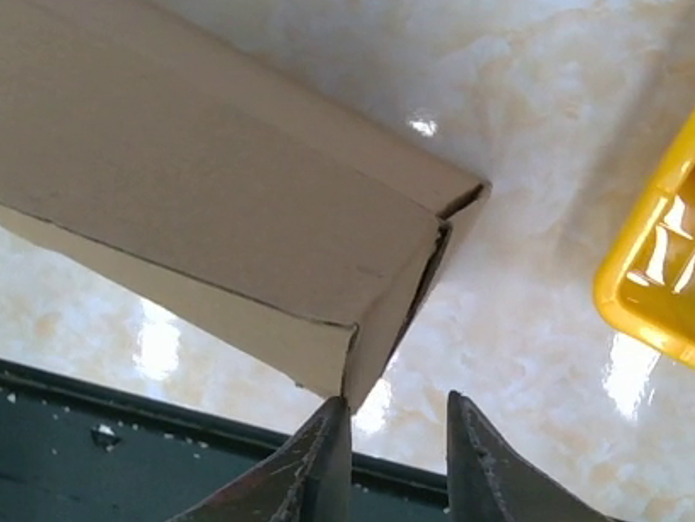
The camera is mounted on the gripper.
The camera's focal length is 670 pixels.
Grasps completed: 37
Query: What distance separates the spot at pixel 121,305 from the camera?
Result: roughly 41.7 centimetres
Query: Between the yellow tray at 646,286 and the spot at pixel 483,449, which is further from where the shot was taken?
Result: the yellow tray at 646,286
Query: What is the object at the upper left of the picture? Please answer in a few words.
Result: A brown cardboard box
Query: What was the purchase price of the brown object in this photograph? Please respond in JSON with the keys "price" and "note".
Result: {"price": null, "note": "The price cannot be determined from the photograph."}
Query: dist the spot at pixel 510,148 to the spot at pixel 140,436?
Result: roughly 28.6 centimetres
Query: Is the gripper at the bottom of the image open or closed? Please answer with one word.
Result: Open
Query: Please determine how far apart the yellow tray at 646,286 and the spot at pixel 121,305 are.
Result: roughly 30.3 centimetres
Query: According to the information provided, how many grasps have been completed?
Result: A total of 37 grasps have been completed.
